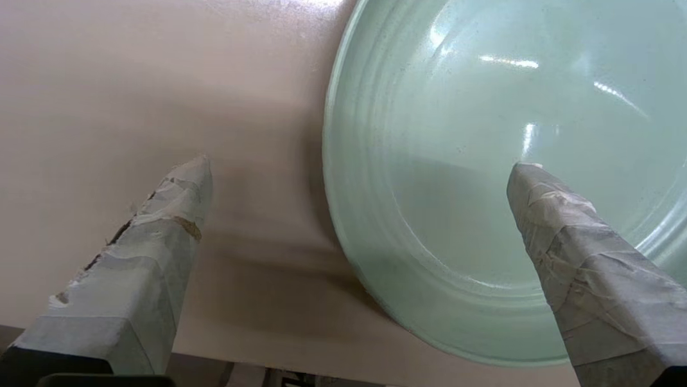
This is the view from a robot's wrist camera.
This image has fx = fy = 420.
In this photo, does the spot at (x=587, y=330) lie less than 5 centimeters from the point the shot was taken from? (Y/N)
N

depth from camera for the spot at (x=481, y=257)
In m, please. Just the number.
0.201

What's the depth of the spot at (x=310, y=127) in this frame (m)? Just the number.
0.170

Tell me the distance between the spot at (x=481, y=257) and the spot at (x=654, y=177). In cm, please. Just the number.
9.4

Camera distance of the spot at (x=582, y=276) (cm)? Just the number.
9.1

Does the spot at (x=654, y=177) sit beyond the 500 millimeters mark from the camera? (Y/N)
N

